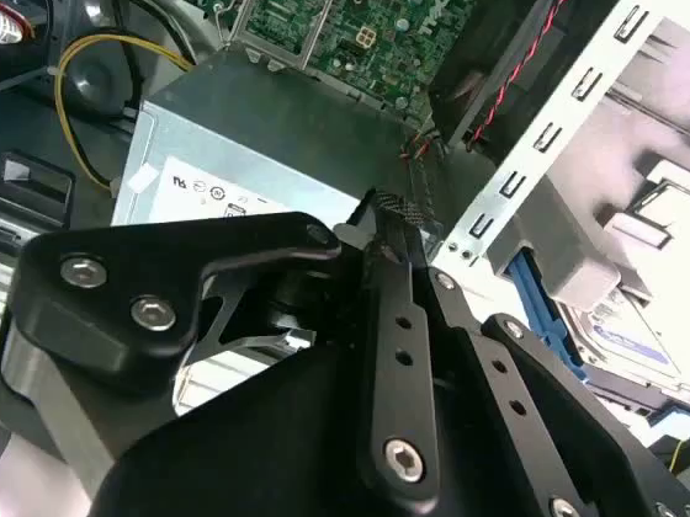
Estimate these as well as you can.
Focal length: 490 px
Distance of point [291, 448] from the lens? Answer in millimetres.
About 67 millimetres.
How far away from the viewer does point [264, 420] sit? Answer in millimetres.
70 millimetres, roughly.
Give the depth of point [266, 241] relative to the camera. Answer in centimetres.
That's 10.3 centimetres.
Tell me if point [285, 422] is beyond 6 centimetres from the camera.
yes
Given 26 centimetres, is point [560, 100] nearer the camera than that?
yes
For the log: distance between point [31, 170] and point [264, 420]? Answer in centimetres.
Approximately 21.4 centimetres.
